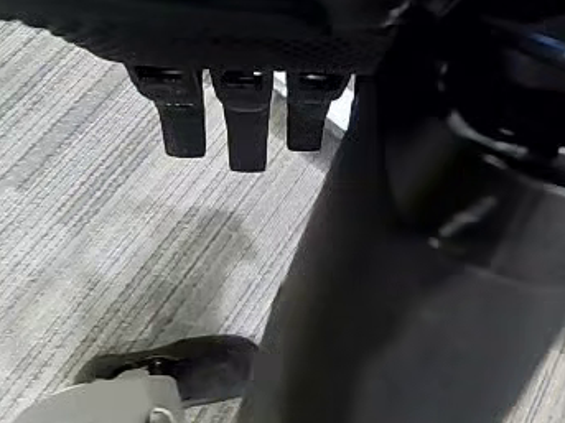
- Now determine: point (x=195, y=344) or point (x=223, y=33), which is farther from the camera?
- Point (x=195, y=344).
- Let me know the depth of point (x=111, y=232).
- Roughly 57.3 centimeters.
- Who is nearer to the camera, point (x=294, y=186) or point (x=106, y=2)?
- Point (x=106, y=2).
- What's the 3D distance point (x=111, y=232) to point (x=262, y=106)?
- Roughly 47.2 centimeters.
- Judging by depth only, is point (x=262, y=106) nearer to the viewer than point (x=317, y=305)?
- No.
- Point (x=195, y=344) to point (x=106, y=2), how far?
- Roughly 55.1 centimeters.
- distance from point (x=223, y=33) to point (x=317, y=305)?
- Roughly 3.7 centimeters.
